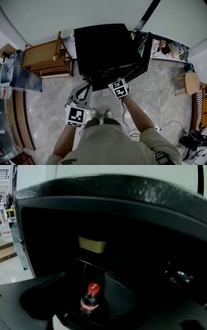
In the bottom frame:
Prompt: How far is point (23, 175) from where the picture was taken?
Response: 83.0 cm

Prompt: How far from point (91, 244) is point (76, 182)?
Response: 20.3 cm

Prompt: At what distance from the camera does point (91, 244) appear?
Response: 25.1 cm

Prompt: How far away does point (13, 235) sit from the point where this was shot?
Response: 59.8 cm

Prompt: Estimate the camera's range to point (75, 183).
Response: 5.4 cm

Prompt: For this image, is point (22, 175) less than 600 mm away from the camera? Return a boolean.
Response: false

